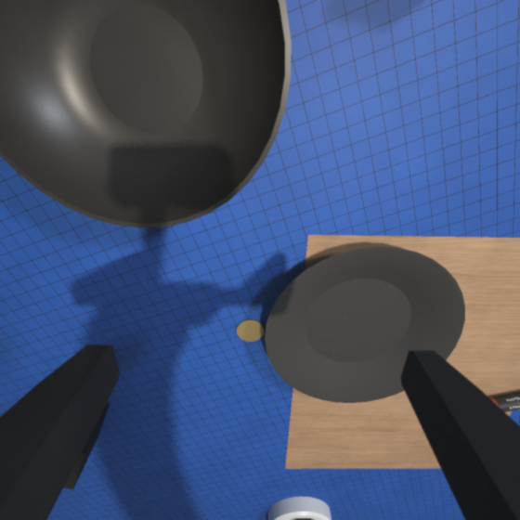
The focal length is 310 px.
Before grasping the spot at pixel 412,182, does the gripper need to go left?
no
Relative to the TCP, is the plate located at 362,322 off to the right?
yes
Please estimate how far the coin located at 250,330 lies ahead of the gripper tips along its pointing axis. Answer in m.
0.153 meters
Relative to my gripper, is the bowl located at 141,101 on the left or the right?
left
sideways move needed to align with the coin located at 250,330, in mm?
11 millimeters to the left
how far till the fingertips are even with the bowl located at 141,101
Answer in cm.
14.9 centimeters
